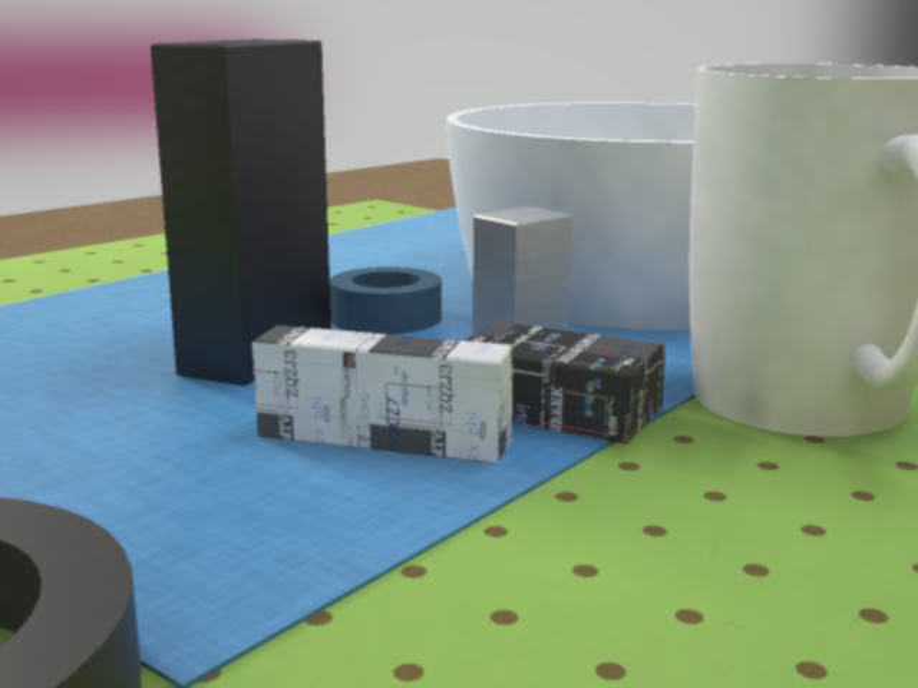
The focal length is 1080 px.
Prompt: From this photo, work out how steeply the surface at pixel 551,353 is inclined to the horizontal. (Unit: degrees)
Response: 0

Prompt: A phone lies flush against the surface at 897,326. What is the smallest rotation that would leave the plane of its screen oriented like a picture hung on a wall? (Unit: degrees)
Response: 4

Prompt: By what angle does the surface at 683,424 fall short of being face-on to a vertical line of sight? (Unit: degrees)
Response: 0

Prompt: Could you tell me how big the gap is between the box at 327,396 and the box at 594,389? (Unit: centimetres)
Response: 1.6

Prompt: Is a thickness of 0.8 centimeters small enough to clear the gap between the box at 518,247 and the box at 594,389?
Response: Yes

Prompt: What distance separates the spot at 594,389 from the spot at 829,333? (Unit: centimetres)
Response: 7.9

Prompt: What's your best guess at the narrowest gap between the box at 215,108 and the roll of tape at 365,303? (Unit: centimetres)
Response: 1.5

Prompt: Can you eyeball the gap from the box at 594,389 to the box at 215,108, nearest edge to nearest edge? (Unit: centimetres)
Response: 8.3

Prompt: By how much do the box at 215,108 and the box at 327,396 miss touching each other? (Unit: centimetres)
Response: 3.8

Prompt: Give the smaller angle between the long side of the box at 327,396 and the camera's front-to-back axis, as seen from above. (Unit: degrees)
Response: 75

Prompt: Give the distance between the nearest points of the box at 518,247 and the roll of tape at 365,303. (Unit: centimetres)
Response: 4.1

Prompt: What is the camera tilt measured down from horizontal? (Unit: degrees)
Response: 17

